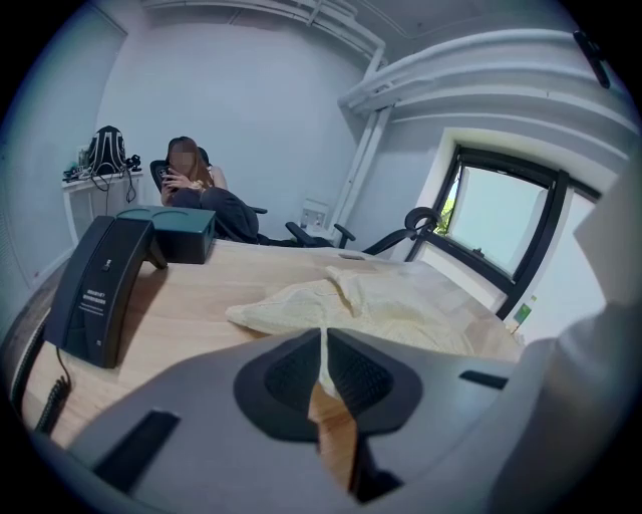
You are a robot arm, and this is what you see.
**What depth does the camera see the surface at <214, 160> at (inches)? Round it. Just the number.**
46

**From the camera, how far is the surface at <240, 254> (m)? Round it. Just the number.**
0.33

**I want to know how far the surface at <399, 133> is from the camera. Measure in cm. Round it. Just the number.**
120

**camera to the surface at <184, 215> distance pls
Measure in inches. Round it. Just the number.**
10

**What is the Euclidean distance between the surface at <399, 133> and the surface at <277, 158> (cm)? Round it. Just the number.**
132

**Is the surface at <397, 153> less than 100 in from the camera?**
yep

